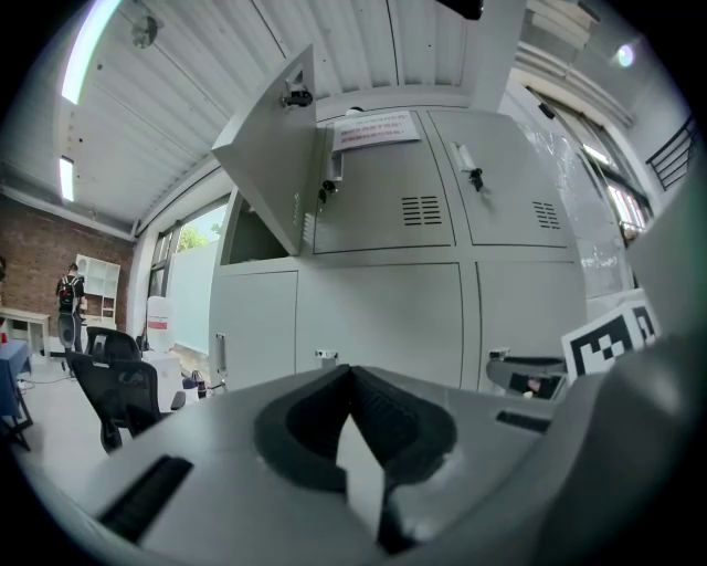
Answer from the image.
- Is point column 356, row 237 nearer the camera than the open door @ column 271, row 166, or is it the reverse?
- the open door @ column 271, row 166
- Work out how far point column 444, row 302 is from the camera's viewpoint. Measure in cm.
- 24.6 centimetres
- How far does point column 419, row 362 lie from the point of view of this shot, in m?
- 0.239 metres
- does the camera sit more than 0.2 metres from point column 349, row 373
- no
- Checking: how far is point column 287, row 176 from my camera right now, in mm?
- 207 millimetres
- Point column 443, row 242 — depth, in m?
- 0.261 metres
